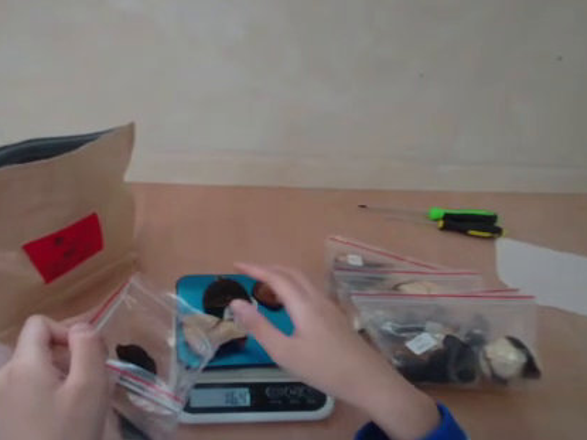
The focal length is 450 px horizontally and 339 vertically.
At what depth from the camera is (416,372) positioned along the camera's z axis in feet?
1.30

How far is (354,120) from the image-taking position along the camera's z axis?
0.59 meters

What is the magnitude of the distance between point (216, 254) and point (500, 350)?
0.969ft

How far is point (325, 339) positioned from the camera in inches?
11.25

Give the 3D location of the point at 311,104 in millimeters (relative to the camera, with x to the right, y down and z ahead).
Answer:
(20, -189, 560)

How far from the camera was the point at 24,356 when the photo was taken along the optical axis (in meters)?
0.23

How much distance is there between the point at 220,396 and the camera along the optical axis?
362 millimetres

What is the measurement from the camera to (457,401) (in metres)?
0.40

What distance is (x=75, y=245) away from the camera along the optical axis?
35.8 cm

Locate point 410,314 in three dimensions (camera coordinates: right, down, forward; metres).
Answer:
(0.107, 0.119, 0.443)

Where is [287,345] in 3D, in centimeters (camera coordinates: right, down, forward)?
(-0.5, 10.6, 28.8)

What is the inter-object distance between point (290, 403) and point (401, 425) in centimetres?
13.4

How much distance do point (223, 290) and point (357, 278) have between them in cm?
14.1

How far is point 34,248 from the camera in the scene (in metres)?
0.32

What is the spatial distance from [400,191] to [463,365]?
14.39 inches

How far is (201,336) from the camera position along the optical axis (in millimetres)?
368

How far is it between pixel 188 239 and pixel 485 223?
407mm
